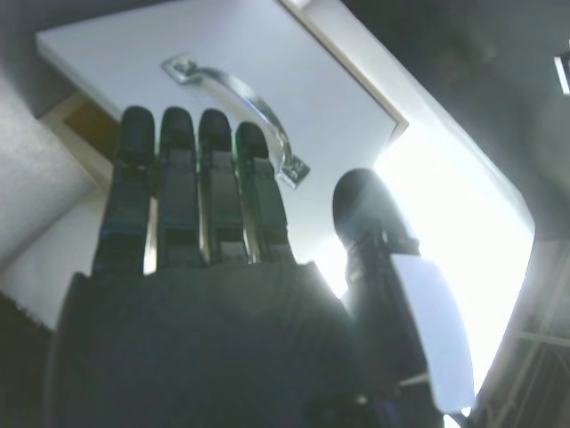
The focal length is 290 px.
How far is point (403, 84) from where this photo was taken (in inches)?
23.81

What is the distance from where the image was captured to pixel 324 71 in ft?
1.111

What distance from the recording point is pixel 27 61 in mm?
194

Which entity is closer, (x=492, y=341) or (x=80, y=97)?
(x=80, y=97)

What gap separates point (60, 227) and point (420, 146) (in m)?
0.653

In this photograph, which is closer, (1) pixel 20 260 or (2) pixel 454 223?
(1) pixel 20 260

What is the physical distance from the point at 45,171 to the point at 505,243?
818 millimetres

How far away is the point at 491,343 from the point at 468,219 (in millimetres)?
255

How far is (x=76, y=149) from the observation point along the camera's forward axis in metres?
0.242

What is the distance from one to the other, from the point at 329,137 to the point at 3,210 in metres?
0.364

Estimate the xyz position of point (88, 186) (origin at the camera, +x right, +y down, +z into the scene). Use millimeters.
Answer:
(-281, -61, 393)

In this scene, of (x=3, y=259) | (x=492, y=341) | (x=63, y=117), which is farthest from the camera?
(x=492, y=341)

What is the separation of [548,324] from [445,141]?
1911 mm

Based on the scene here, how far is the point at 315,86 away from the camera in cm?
32.7

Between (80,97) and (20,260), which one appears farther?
(20,260)

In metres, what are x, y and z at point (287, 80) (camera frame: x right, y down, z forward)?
(0.001, -0.164, 0.309)

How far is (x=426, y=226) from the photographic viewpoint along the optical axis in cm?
55.7

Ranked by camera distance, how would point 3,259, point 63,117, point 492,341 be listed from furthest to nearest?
point 492,341 → point 3,259 → point 63,117

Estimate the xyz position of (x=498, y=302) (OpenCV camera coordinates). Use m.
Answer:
(0.442, 0.152, 0.572)

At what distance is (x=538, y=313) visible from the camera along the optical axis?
1787 mm

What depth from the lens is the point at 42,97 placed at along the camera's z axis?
0.751 ft

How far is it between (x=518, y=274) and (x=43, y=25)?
0.837 meters

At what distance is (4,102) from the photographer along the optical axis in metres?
0.203
